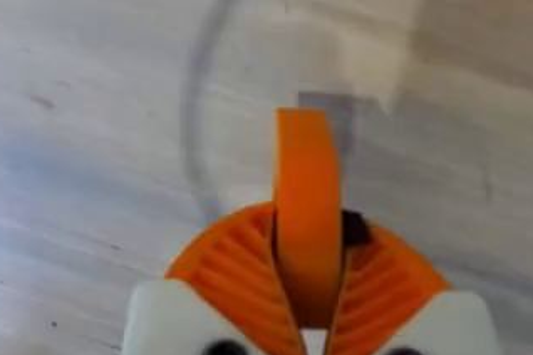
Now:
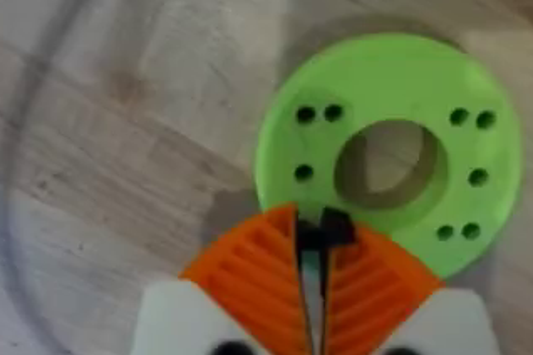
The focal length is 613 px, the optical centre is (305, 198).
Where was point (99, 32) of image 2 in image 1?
out of view
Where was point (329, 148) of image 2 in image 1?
moved
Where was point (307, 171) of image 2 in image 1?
moved
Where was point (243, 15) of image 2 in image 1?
out of view
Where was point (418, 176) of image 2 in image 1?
out of view
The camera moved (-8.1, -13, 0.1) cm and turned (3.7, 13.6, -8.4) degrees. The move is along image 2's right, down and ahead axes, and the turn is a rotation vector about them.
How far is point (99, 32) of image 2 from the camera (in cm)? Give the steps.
Same point in image 1: out of view, so can't triangulate
Estimated depth ≈ 19.8 cm
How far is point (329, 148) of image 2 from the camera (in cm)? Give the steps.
Same point in image 1: it moved, so can't triangulate
Estimated depth ≈ 19.5 cm
